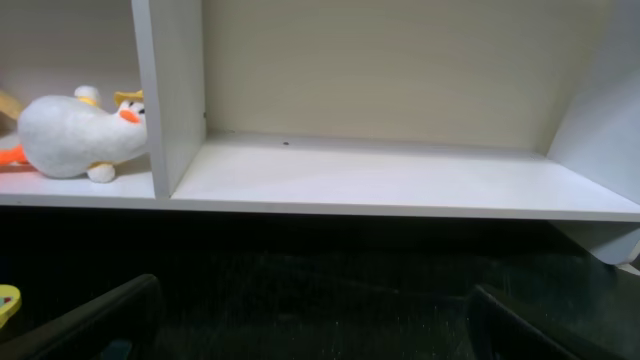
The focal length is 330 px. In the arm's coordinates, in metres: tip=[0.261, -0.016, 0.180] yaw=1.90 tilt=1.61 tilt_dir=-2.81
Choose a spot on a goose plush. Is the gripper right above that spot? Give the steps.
Goose plush: pixel (78, 139)
Going straight down, the gripper lands: below the picture
Offset right in the picture ≈ -0.216 m
Offset up in the picture ≈ 0.194 m
Picture right, in the arm's axes = (cos(yaw), sin(yaw)) = (cos(1.90), sin(1.90)) = (-0.323, 0.946)
Picture up, in the arm's axes = (-sin(yaw), cos(yaw)) = (-0.946, -0.323)
Move = offset right × picture right + offset up × picture up = -0.216 × (-0.323, 0.946) + 0.194 × (-0.946, -0.323) = (-0.114, -0.267) m
Goal = tip + move = (0.261, -0.016) + (-0.114, -0.267) = (0.147, -0.283) m
Distance to move = √((-0.114)² + (-0.267)²) = 0.290 m
Lined up (within 0.02 m)? 0.290 ≥ 0.02, so no
